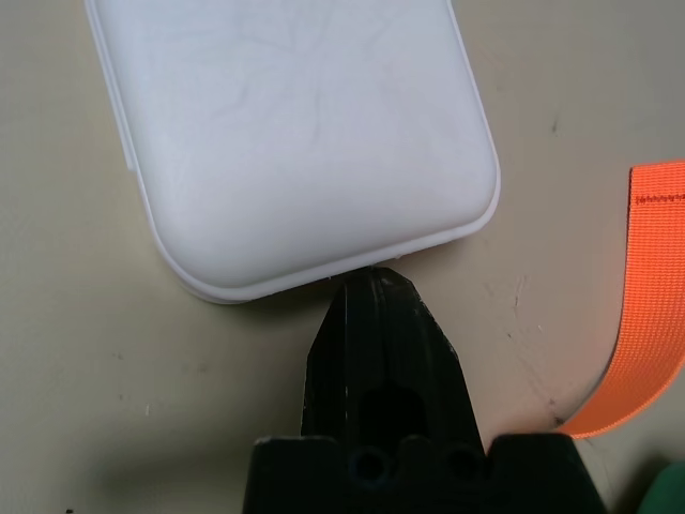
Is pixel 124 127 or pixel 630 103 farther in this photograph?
pixel 630 103

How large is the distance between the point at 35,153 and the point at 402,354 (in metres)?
0.095

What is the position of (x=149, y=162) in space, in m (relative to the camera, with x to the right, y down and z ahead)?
(-0.044, -0.022, 0.097)

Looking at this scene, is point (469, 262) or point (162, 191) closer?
point (162, 191)

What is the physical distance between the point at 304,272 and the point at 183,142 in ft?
0.135

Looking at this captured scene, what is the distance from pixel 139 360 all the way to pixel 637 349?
0.160 metres

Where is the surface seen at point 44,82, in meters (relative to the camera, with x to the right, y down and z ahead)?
(-0.070, -0.041, 0.099)

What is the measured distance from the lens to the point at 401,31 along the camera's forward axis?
105 millimetres

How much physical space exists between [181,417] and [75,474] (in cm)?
2.5

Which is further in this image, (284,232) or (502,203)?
(502,203)

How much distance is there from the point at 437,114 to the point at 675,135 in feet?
0.433

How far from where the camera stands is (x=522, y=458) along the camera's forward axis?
0.201 ft

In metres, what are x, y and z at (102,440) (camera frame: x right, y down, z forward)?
(-0.054, 0.042, 0.095)

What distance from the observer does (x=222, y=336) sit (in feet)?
0.346

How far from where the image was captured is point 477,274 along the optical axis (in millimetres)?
133

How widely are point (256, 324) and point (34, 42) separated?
0.087 m

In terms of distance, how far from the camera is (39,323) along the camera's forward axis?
9.3cm

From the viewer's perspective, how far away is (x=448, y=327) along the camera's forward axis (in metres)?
0.128

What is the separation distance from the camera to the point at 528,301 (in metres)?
0.138

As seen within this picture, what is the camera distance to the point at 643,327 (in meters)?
0.149

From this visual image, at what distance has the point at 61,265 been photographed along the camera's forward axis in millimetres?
96
